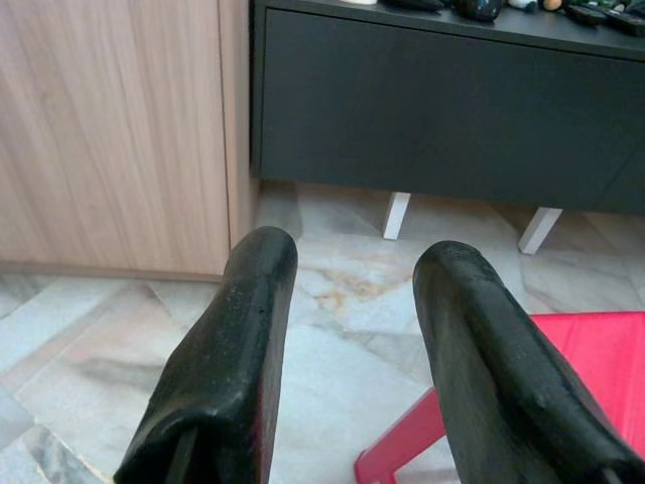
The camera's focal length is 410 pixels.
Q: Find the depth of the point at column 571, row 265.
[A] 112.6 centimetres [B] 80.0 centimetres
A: [A] 112.6 centimetres
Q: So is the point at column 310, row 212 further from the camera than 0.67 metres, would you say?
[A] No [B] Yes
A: [B] Yes
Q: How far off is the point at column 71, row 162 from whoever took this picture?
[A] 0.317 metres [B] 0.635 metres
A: [B] 0.635 metres
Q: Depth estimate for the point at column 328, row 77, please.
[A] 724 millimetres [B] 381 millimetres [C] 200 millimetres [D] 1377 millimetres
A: [A] 724 millimetres
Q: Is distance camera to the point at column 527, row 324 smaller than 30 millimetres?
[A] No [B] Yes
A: [A] No
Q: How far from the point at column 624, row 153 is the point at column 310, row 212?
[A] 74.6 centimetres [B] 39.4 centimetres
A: [A] 74.6 centimetres
